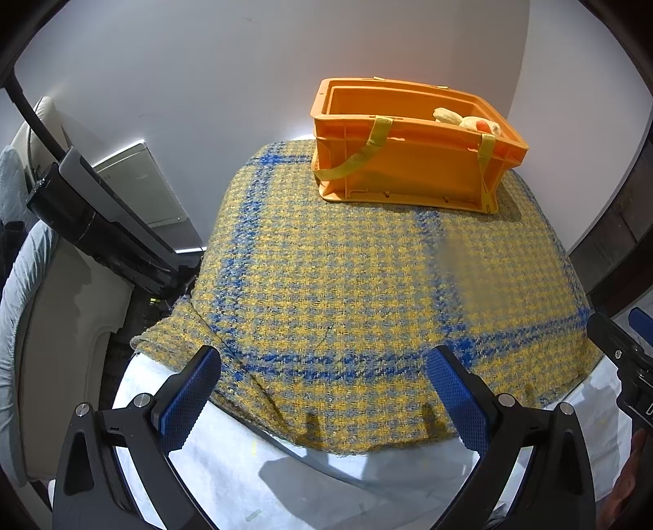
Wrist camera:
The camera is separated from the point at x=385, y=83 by 31.8 centimeters.
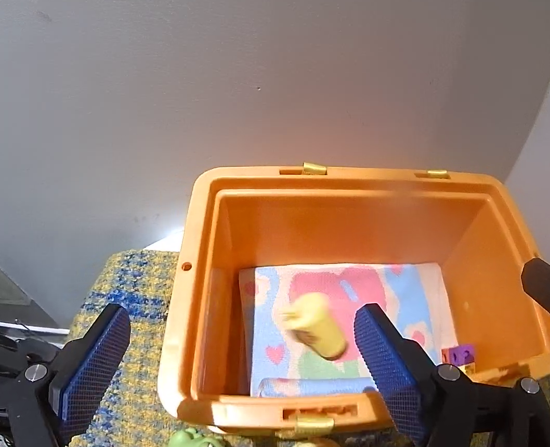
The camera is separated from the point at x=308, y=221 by 27.5 centimeters.
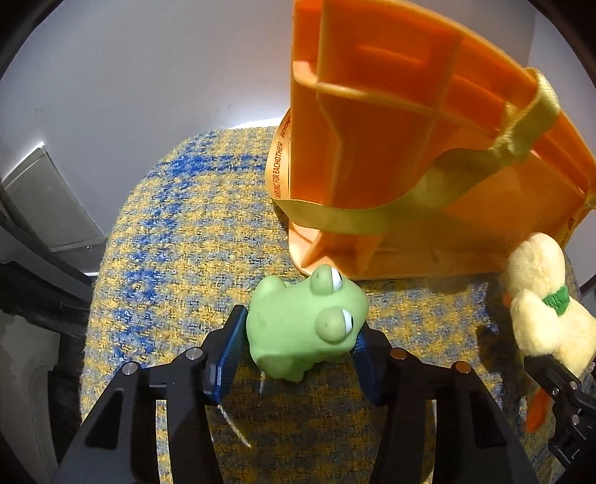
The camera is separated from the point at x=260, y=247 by 13.9 centimeters.
